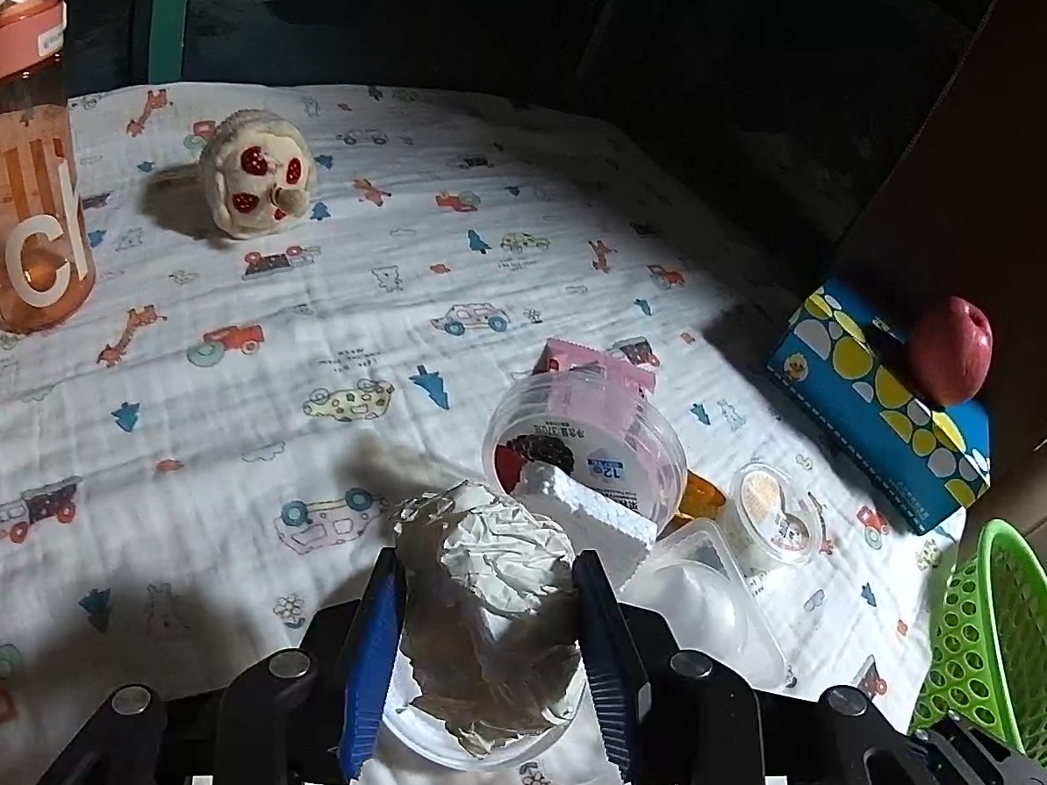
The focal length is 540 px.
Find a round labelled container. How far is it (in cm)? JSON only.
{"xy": [580, 420], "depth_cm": 20.8}
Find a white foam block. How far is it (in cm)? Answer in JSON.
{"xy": [599, 523], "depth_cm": 20.1}
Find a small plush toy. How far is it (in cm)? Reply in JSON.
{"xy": [258, 162], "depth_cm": 29.2}
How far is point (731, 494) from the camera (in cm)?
27.7
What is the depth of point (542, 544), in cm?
12.1
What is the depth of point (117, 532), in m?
0.198
